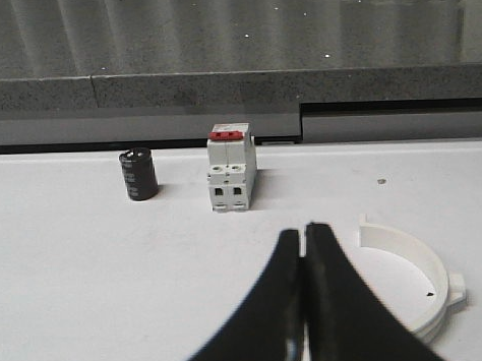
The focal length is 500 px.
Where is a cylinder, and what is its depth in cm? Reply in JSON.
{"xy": [135, 161], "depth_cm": 48.4}
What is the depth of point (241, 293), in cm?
37.8
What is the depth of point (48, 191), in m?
0.528
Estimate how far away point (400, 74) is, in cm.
53.6
